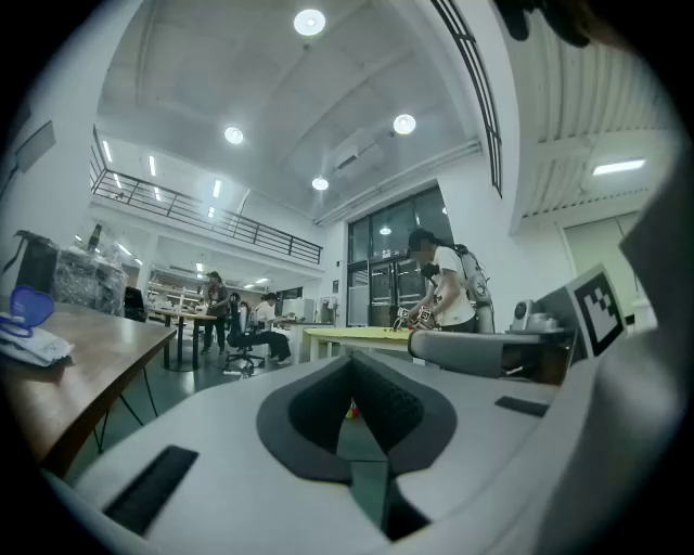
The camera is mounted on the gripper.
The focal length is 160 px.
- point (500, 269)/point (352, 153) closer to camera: Point (500, 269)
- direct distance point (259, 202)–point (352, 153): 372 cm
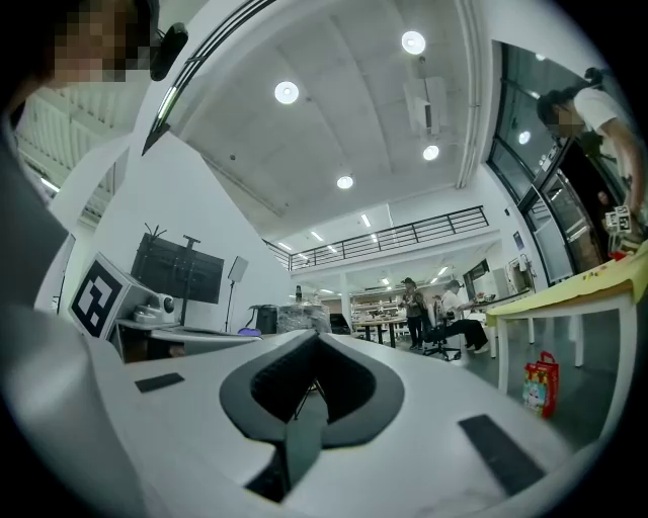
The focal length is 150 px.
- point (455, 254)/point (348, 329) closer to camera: Point (348, 329)
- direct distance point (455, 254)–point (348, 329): 446 cm
